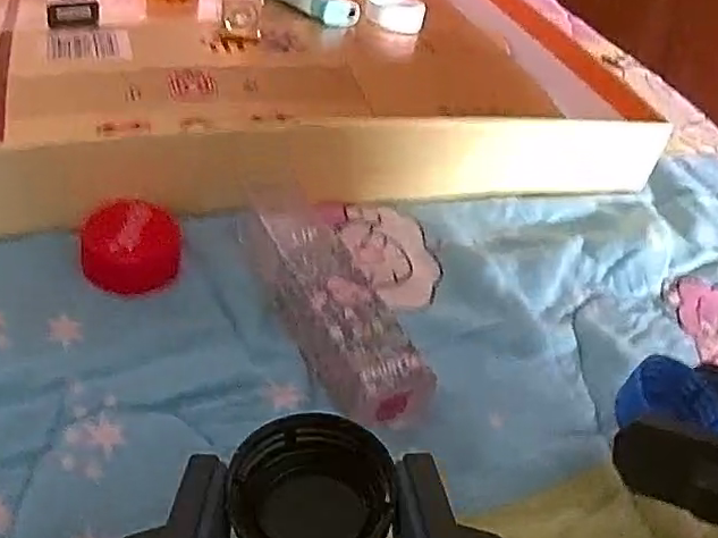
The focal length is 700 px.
Input: Suppose the image were accidentally flipped horizontally. Would the round black plastic bottle cap at [309, 511] then show up to the right or left of the round red plastic bottle cap at [131, 244]?
Output: Left
Input: With a horizontal ruler's zero at the left edge of the photo, which has the smaller reading, the round black plastic bottle cap at [309, 511] or the round red plastic bottle cap at [131, 244]?
Output: The round red plastic bottle cap
